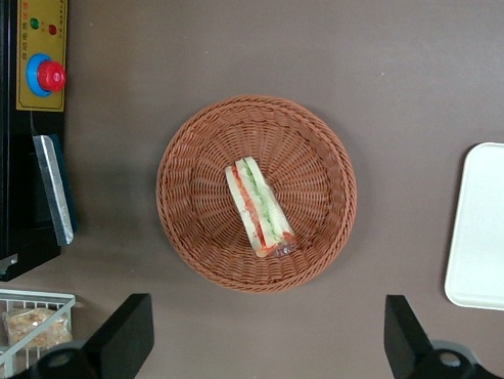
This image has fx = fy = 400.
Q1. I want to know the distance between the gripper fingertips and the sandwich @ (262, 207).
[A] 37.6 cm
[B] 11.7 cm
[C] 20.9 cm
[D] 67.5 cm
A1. A

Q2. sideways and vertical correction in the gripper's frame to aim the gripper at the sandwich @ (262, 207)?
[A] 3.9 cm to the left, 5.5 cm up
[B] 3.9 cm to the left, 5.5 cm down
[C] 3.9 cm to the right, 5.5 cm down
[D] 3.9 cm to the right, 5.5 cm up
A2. B

